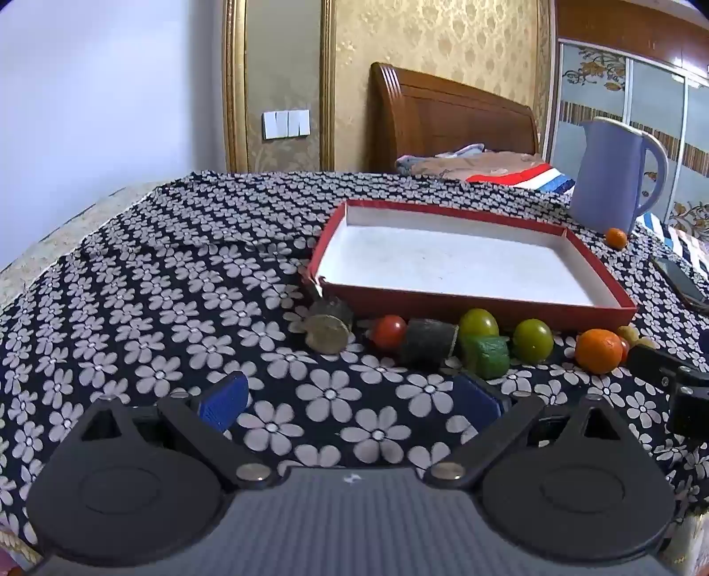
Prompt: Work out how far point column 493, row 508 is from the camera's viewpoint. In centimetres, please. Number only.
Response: 4.6

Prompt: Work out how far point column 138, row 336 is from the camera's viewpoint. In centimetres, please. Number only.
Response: 23.8

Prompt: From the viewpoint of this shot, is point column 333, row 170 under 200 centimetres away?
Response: Yes.

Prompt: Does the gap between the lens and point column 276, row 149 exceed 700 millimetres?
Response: Yes.

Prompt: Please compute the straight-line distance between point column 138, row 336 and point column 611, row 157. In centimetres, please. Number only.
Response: 77.9

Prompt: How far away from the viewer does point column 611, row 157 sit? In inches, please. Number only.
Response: 17.9

